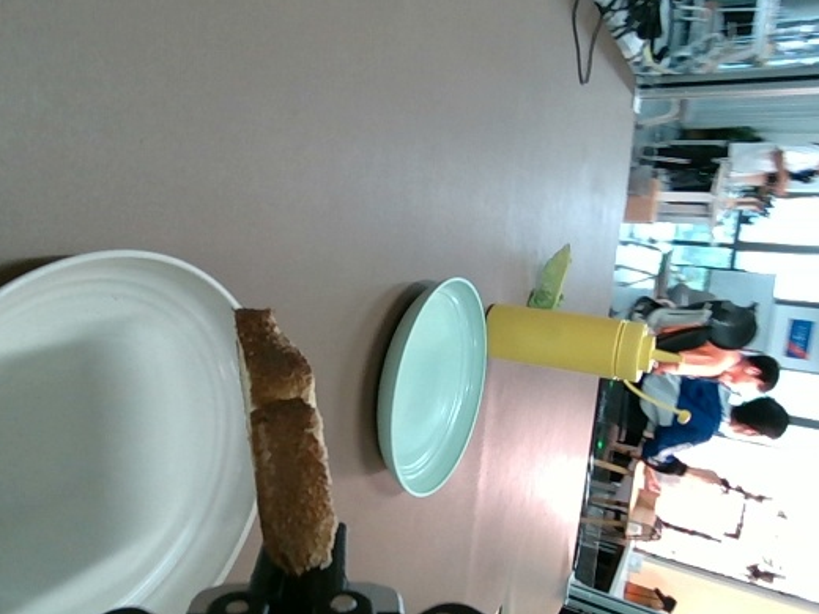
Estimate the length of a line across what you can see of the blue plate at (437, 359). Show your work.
True size ≈ 19.5 cm
Edges: (410, 491), (452, 280)
Size in pixels = √((452 − 410)² + (491 − 280)²) = 215 px
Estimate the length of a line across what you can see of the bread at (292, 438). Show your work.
True size ≈ 1.6 cm
Edges: (250, 445), (322, 434)
Size in pixels = √((322 − 250)² + (445 − 434)²) = 73 px
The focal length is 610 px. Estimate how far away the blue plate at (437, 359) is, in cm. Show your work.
Depth = focal length × true size / size in pixels = 610 × 19.5 / 215 = 55.3 cm
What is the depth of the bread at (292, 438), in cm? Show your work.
Depth = focal length × true size / size in pixels = 610 × 1.6 / 73 = 13.4 cm
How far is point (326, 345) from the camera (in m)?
0.434
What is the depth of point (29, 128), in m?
0.236
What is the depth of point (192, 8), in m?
0.295
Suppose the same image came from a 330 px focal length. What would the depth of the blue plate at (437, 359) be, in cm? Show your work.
Depth = focal length × true size / size in pixels = 330 × 19.5 / 215 = 29.9 cm
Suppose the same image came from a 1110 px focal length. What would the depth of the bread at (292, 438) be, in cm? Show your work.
Depth = focal length × true size / size in pixels = 1110 × 1.6 / 73 = 24.3 cm
